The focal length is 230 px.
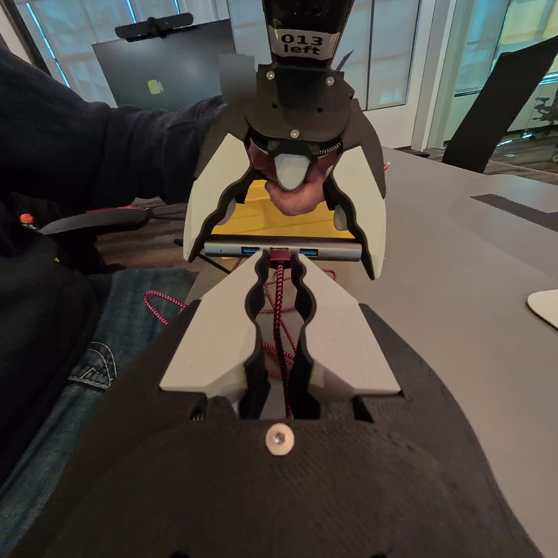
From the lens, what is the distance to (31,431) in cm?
21.0

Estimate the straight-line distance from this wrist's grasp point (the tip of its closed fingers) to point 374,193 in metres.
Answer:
0.079

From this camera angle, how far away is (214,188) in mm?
161

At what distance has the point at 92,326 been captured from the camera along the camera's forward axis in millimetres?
292

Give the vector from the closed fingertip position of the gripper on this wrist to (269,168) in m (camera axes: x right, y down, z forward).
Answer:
(-0.009, -0.085, 0.060)

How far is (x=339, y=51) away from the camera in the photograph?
12.866 ft

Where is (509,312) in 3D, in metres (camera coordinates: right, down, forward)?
(0.245, 0.036, 0.250)

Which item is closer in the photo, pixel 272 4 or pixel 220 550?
pixel 220 550

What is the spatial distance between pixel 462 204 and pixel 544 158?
421.2 cm

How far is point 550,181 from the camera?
234.2 cm

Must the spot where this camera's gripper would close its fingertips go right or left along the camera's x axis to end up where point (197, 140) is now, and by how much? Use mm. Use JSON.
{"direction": "left", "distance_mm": 93}

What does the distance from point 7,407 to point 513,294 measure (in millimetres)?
511

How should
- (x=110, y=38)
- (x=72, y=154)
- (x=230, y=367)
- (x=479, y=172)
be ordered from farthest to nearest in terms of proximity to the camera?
1. (x=110, y=38)
2. (x=479, y=172)
3. (x=72, y=154)
4. (x=230, y=367)

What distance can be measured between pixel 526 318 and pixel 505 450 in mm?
151

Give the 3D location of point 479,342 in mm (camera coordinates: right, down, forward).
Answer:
(192, 61, 225)

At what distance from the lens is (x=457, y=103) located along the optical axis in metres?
4.173

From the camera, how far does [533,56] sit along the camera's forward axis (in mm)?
794

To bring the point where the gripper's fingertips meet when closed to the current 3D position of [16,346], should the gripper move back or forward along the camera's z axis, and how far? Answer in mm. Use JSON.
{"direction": "forward", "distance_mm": 52}

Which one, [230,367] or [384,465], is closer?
[384,465]

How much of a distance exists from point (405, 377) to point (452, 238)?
1.382 ft

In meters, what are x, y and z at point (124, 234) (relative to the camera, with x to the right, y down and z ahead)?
(-1.787, -0.512, 2.704)

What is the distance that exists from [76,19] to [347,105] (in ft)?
19.679

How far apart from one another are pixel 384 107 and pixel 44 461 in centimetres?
575.8

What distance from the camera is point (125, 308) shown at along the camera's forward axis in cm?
33.6

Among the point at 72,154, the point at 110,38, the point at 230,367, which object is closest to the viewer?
the point at 230,367

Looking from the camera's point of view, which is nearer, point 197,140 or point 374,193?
point 374,193

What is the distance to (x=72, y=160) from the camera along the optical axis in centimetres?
28.4
